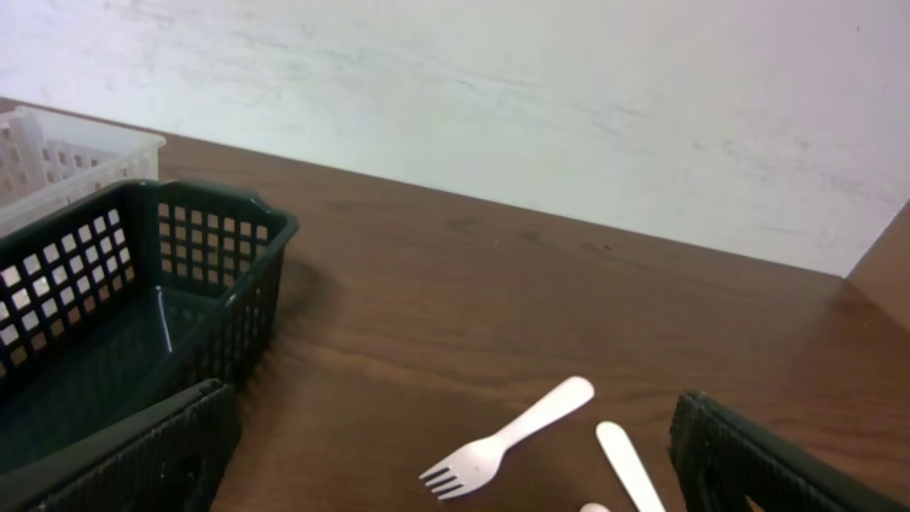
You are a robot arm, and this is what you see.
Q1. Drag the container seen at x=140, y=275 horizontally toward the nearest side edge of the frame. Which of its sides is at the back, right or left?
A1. Right

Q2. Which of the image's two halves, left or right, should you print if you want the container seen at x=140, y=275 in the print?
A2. Left

